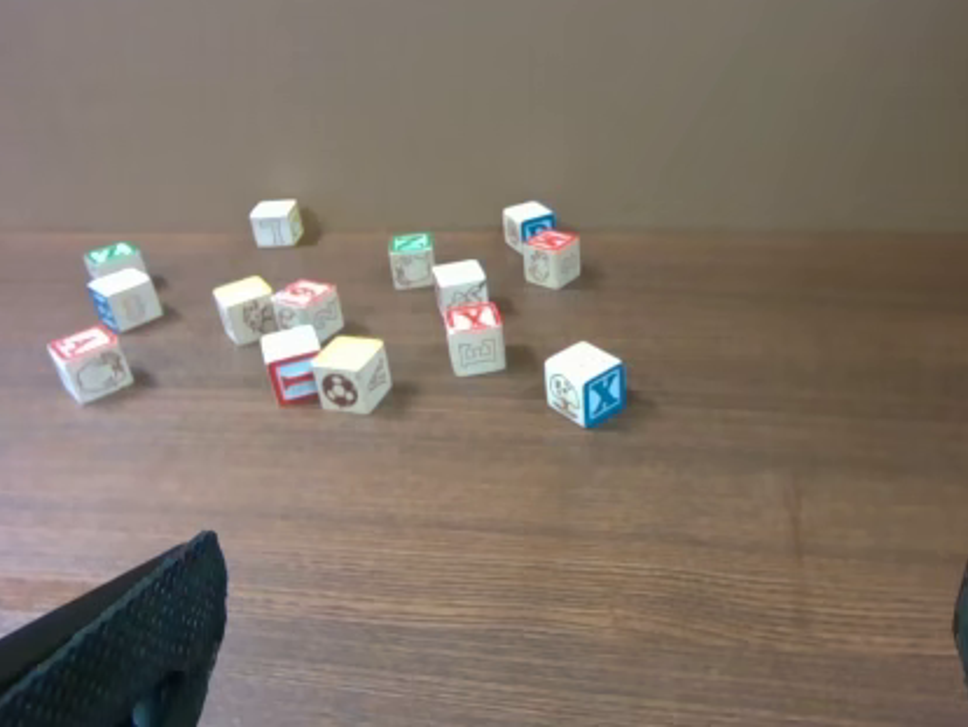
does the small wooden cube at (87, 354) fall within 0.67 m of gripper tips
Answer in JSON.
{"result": true}
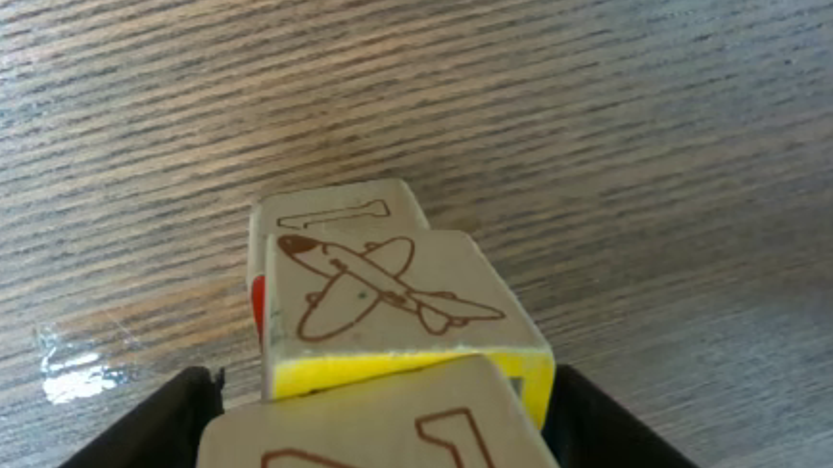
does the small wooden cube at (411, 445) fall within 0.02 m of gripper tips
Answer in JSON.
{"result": false}
